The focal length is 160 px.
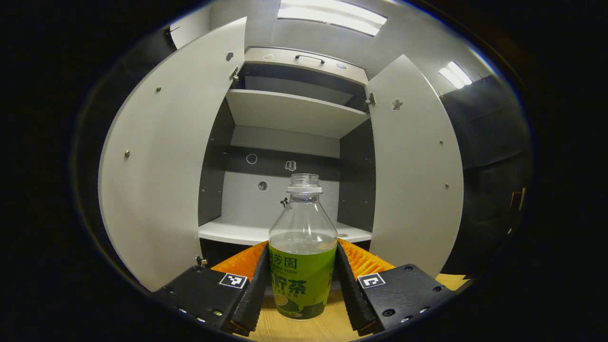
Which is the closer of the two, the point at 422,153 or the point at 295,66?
the point at 422,153

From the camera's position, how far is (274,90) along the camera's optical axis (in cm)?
54.0

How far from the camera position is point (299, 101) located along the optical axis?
1.379 feet

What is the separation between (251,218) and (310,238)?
0.51 meters

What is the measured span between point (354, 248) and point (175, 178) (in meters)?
0.27

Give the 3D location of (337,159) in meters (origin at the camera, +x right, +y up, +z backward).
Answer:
(0.148, 0.069, -0.655)

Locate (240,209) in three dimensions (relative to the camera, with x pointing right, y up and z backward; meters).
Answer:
(-0.246, -0.162, -0.543)

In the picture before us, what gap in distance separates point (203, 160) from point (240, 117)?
306 mm

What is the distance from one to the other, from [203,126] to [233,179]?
32.7 centimetres

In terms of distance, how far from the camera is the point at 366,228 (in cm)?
41.5

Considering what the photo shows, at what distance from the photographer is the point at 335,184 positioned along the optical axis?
644mm

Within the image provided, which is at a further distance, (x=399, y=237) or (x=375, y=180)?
(x=375, y=180)

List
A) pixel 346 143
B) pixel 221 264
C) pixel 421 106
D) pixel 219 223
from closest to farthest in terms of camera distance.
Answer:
pixel 221 264
pixel 421 106
pixel 219 223
pixel 346 143

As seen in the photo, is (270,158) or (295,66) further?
(270,158)

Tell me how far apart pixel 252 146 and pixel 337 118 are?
1.150 feet

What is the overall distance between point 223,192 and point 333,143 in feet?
1.73

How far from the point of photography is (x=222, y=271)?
0.243 ft

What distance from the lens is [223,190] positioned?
1.746 ft

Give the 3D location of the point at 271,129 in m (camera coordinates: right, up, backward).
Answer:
(-0.131, 0.205, -0.599)

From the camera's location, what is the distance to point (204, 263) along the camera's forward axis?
246 mm

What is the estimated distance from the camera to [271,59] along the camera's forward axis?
0.39 meters

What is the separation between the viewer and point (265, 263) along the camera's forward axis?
0.10 metres

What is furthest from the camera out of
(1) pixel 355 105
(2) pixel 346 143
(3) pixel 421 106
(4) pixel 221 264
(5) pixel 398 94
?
(2) pixel 346 143
